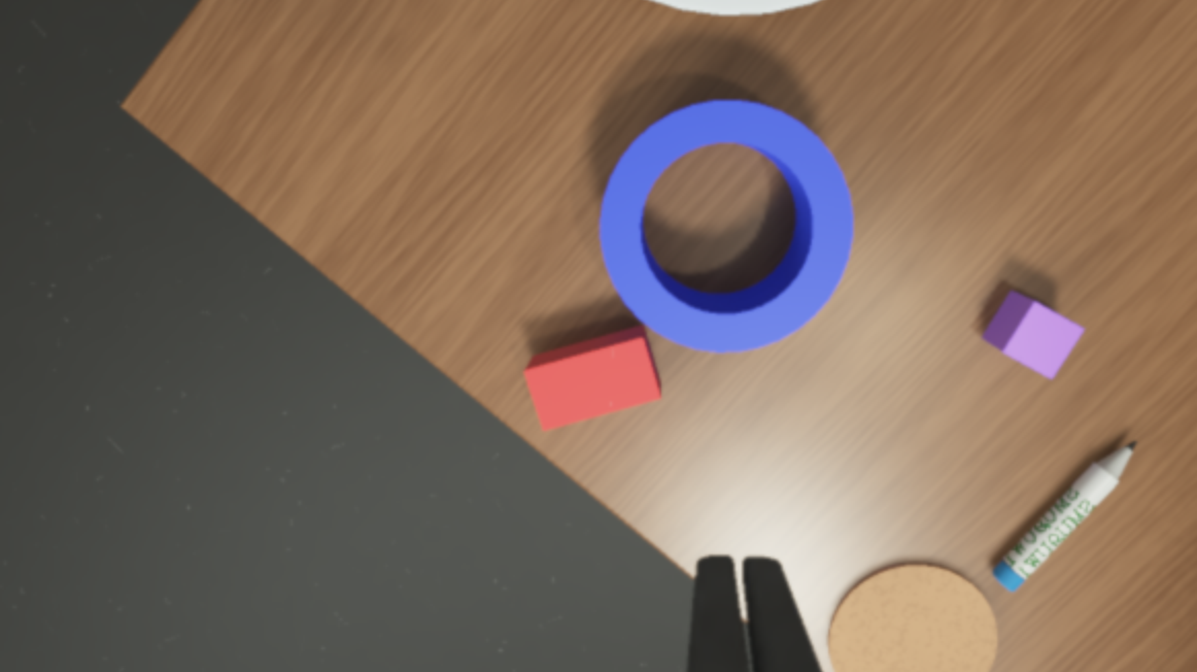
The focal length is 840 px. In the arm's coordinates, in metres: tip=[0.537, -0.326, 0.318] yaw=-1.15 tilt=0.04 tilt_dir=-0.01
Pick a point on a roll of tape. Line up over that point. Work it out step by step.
Roll of tape: pixel (773, 293)
Going straight down, the gripper lands at: (684, 257)
Offset right in the picture ≈ 0.040 m
Offset up in the picture ≈ -0.011 m
Picture right, in the arm's axes = (cos(yaw), sin(yaw)) = (cos(-1.15), sin(-1.15)) = (0.408, -0.913)
Picture up, in the arm's axes = (-sin(yaw), cos(yaw)) = (0.913, 0.408)
Move = offset right × picture right + offset up × picture up = 0.040 × (0.408, -0.913) + (-0.011) × (0.913, 0.408) = (0.006, -0.041) m
Target = tip + move = (0.537, -0.326) + (0.006, -0.041) = (0.543, -0.367) m
Length of the move = √(0.006² + (-0.041)²) = 0.041 m
Already lined up (within 0.02 m)? 0.041 ≥ 0.02, so no
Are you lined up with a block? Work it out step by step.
Block: pixel (594, 378)
Going straight down, the gripper lands at: (684, 257)
Offset right in the picture ≈ -0.042 m
Offset up in the picture ≈ -0.056 m
Picture right, in the arm's axes = (cos(yaw), sin(yaw)) = (cos(-1.15), sin(-1.15)) = (0.408, -0.913)
Picture up, in the arm's axes = (-sin(yaw), cos(yaw)) = (0.913, 0.408)
Move = offset right × picture right + offset up × picture up = -0.042 × (0.408, -0.913) + (-0.056) × (0.913, 0.408) = (-0.068, 0.015) m
Target = tip + move = (0.537, -0.326) + (-0.068, 0.015) = (0.469, -0.311) m
Length of the move = √((-0.068)² + 0.015²) = 0.070 m
Lined up (within 0.02 m)? 0.070 ≥ 0.02, so no
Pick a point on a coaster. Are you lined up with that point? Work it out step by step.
Coaster: pixel (911, 640)
Going straight down, the gripper lands at: (684, 257)
Offset right in the picture ≈ 0.127 m
Offset up in the picture ≈ -0.205 m
Picture right, in the arm's axes = (cos(yaw), sin(yaw)) = (cos(-1.15), sin(-1.15)) = (0.408, -0.913)
Picture up, in the arm's axes = (-sin(yaw), cos(yaw)) = (0.913, 0.408)
Move = offset right × picture right + offset up × picture up = 0.127 × (0.408, -0.913) + (-0.205) × (0.913, 0.408) = (-0.135, -0.200) m
Target = tip + move = (0.537, -0.326) + (-0.135, -0.200) = (0.402, -0.526) m
Length of the move = √((-0.135)² + (-0.200)²) = 0.241 m
Lined up (within 0.02 m)? 0.241 ≥ 0.02, so no
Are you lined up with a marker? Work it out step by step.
Marker: pixel (1062, 518)
Going straight down, the gripper lands at: (684, 257)
Offset right in the picture ≈ 0.195 m
Offset up in the picture ≈ -0.129 m
Picture right, in the arm's axes = (cos(yaw), sin(yaw)) = (cos(-1.15), sin(-1.15)) = (0.408, -0.913)
Picture up, in the arm's axes = (-sin(yaw), cos(yaw)) = (0.913, 0.408)
Move = offset right × picture right + offset up × picture up = 0.195 × (0.408, -0.913) + (-0.129) × (0.913, 0.408) = (-0.038, -0.231) m
Target = tip + move = (0.537, -0.326) + (-0.038, -0.231) = (0.499, -0.557) m
Length of the move = √((-0.038)² + (-0.231)²) = 0.234 m
Lined up (within 0.02 m)? 0.234 ≥ 0.02, so no
